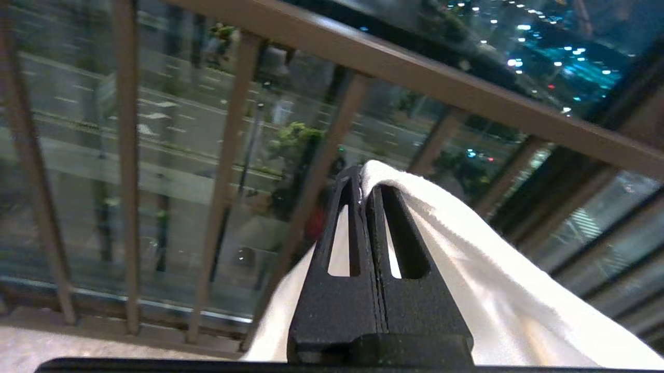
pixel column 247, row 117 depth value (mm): 471
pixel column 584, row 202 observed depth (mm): 548
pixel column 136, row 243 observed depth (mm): 644
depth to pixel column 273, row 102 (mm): 451
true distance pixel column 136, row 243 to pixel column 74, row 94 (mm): 304
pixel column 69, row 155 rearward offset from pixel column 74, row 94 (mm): 74
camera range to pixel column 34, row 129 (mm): 495
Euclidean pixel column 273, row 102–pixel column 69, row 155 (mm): 346
